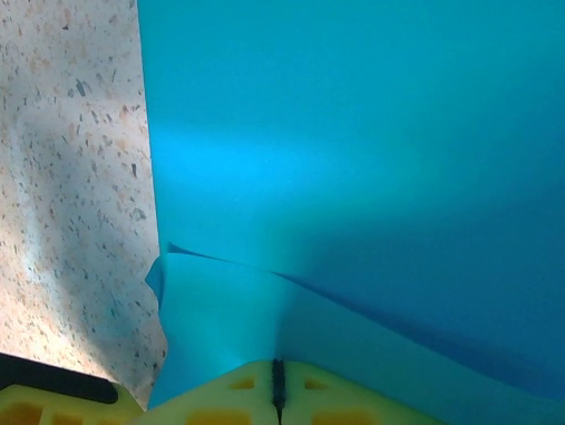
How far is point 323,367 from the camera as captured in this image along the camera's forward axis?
8.5 cm

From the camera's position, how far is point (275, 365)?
3.40 inches

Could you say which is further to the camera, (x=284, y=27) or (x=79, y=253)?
(x=79, y=253)

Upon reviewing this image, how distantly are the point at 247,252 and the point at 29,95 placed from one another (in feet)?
0.326

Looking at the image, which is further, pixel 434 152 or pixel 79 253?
pixel 79 253

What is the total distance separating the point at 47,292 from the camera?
0.553 feet

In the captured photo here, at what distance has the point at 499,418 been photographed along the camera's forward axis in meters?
0.065

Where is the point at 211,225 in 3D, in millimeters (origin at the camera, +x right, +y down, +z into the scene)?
(-16, 3, 96)

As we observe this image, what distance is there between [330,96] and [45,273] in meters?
0.144

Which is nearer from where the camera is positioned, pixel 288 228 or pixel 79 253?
pixel 288 228

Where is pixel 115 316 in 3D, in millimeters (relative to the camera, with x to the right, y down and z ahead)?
(-53, 33, 137)

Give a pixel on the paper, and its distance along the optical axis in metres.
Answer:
[386, 119], 0.065 metres

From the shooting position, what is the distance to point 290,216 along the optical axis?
0.269ft

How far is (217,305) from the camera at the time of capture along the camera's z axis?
10.1 centimetres

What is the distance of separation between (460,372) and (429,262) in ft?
0.058

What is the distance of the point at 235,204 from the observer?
0.296ft

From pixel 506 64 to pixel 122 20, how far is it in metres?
0.084

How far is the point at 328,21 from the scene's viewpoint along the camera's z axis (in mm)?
67
